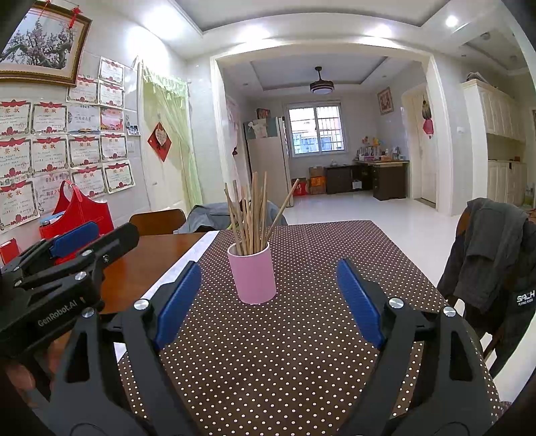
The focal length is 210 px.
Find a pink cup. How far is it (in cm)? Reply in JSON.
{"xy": [254, 277], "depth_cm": 36.6}
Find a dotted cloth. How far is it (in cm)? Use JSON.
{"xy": [287, 365], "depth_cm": 22.5}
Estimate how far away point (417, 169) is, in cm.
306.4
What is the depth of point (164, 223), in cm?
105.5
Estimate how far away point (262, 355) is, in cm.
24.9
